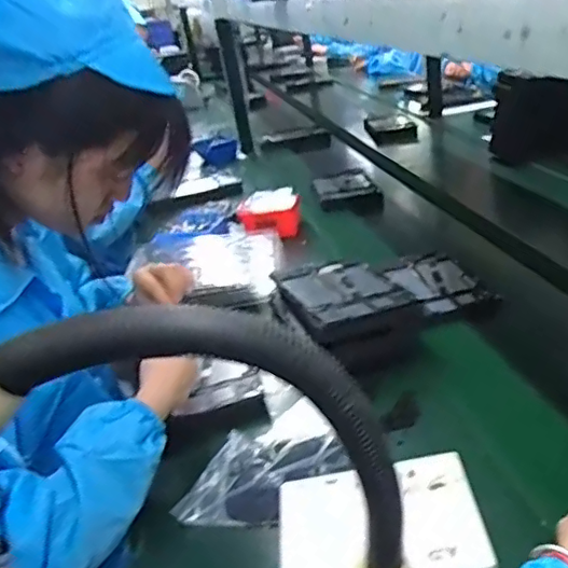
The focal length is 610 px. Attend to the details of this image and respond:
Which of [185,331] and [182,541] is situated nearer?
[185,331]

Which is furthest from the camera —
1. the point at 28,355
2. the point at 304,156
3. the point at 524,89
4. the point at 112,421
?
the point at 304,156

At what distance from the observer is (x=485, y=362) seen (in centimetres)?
77.2

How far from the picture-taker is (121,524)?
2.089 feet

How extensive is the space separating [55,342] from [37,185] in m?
0.421

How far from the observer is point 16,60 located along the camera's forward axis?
64.2 centimetres

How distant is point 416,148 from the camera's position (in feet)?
7.503

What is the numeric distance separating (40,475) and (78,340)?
390 millimetres

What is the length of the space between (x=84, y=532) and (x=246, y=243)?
756 mm

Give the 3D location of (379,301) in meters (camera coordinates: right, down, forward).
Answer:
(0.139, 0.026, 0.862)

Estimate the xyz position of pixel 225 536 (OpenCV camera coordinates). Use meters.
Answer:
(-0.075, 0.335, 0.804)

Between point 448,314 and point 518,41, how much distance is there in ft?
1.891

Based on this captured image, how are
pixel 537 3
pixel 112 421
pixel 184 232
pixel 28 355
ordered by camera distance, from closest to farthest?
pixel 28 355, pixel 537 3, pixel 112 421, pixel 184 232

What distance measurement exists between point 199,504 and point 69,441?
5.77 inches

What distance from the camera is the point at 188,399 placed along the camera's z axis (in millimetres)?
821

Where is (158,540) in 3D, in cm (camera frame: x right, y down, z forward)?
(-15.6, 32.9, 78.8)

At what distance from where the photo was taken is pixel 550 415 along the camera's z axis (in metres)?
0.679

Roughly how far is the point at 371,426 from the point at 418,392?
0.302 feet

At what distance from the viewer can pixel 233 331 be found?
0.338 m

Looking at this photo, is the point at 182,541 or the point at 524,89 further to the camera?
the point at 524,89

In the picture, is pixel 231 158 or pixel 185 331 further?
pixel 231 158

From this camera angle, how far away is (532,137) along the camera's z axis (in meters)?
1.744

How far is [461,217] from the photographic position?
5.244ft
